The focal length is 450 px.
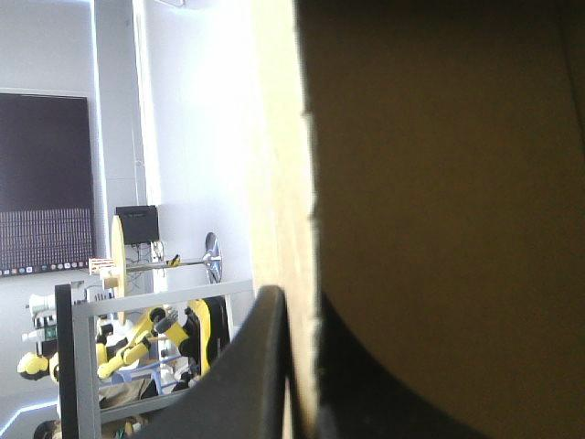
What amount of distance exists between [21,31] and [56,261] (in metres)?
1.74

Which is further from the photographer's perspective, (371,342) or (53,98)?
(53,98)

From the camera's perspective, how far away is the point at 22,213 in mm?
3325

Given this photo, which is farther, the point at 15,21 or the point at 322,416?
the point at 15,21

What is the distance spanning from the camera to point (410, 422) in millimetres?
60

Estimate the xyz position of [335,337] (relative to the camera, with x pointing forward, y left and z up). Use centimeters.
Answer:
(8.7, -0.9, -2.7)

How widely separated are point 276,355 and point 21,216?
377.5 cm

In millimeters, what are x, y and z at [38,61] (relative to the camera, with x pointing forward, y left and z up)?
(3456, 1890, 1025)

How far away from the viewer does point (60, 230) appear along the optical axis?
3419 millimetres

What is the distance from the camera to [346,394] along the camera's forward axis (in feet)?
0.23

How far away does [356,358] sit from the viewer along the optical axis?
80 millimetres

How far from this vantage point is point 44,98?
3467 millimetres

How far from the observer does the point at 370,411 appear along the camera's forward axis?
64 millimetres

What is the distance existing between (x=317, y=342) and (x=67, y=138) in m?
3.86

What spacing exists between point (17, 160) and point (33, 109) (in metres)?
0.41

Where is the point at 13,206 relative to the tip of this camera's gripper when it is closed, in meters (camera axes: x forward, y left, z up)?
(3.190, 1.997, -0.035)

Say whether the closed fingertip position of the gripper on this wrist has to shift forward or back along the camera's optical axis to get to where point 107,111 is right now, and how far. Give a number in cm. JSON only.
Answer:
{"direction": "forward", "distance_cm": 348.0}

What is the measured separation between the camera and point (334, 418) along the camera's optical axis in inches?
2.43

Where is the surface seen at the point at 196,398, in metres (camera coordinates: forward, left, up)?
(0.069, 0.014, -0.030)

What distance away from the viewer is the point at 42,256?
10.992 feet

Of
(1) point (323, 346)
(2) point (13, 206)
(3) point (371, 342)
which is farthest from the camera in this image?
(2) point (13, 206)

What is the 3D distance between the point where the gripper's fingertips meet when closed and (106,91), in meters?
3.88

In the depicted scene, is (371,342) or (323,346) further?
(371,342)

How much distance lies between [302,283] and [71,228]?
12.275ft

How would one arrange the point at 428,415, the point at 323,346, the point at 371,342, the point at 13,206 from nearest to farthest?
the point at 428,415, the point at 323,346, the point at 371,342, the point at 13,206

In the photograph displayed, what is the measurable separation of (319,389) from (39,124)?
3.90 meters
